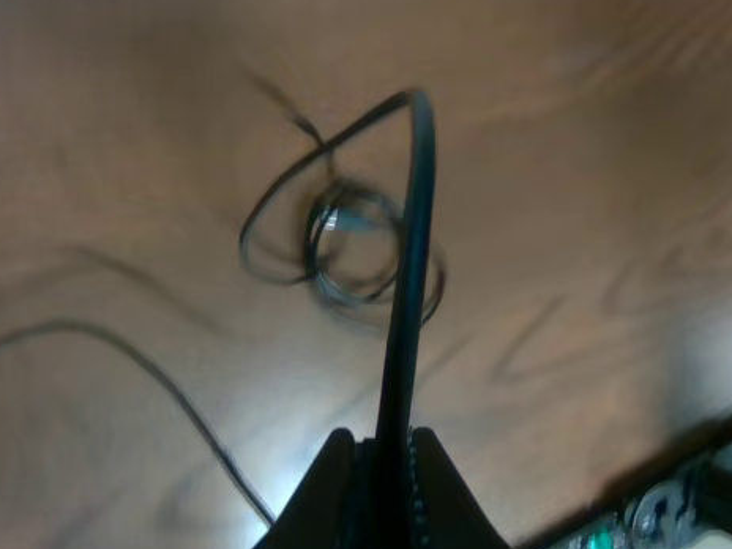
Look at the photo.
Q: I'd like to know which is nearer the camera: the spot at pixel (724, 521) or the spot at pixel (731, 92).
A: the spot at pixel (724, 521)
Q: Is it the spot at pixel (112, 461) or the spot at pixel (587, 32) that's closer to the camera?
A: the spot at pixel (112, 461)
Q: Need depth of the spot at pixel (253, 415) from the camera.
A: 42.3 centimetres
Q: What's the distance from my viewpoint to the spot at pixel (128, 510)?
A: 39.5 centimetres
